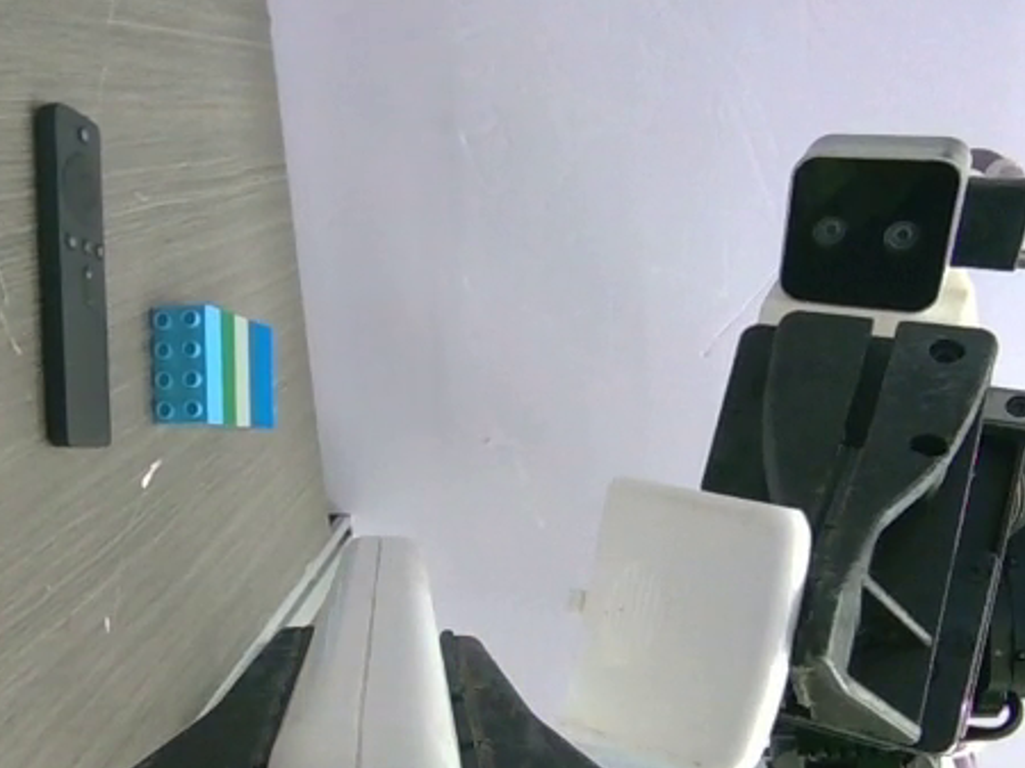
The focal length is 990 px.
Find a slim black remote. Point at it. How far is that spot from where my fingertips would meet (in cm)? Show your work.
Where the fingertips would meet: at (366, 643), depth ~ 14.9 cm
Slim black remote: at (62, 131), depth ~ 43.1 cm
Forward = object depth - fingertip depth = 43.1 - 14.9 = 28.2 cm
Right of the fingertips ~ -14.0 cm
Down from the fingertips ~ -19.1 cm
Straight-line distance = sqrt(forward**2 + right**2 + down**2) = sqrt(28.2**2 + (-14.0)**2 + (-19.1)**2) = 36.8 cm
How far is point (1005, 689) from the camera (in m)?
0.294
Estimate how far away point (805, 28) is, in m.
0.662
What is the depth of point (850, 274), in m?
0.271
